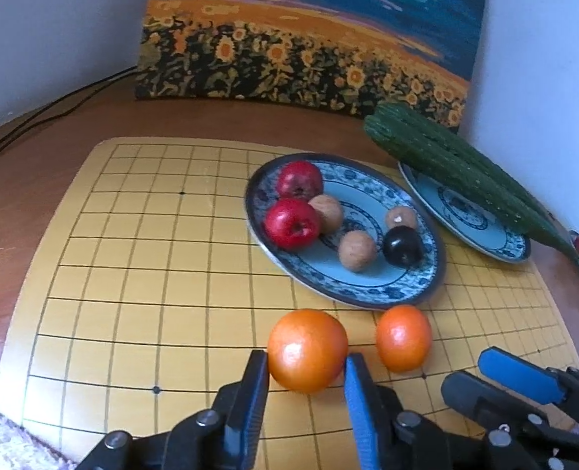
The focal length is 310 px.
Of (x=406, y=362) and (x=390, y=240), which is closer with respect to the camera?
(x=406, y=362)

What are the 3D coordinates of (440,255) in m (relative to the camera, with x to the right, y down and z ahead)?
(0.110, 0.012, 0.204)

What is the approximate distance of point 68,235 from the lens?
159mm

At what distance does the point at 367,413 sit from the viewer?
0.074 metres

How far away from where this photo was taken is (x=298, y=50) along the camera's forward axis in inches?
13.25

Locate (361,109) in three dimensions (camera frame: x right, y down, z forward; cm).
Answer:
(9.8, -18.0, 39.9)

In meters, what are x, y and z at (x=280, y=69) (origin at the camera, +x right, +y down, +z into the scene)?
(-0.013, -0.210, 0.344)

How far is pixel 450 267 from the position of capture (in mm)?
223

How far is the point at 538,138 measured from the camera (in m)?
0.411

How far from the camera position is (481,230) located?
0.889 feet

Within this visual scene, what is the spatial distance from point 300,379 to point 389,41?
43.7cm

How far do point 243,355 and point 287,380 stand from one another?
3.7cm

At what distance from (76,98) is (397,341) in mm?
433

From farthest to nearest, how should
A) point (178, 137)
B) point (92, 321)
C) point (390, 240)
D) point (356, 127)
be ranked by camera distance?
point (356, 127), point (178, 137), point (390, 240), point (92, 321)

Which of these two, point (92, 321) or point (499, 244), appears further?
point (499, 244)

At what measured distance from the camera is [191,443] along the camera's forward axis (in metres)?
0.060

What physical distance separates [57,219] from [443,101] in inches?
20.49

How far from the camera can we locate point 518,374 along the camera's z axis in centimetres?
12.4

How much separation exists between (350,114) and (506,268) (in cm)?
28.1

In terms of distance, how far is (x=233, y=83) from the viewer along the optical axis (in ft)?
1.106

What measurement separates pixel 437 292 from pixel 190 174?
0.202 m

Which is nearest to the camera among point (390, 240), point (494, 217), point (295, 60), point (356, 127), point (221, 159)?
point (390, 240)

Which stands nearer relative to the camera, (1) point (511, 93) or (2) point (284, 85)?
(2) point (284, 85)
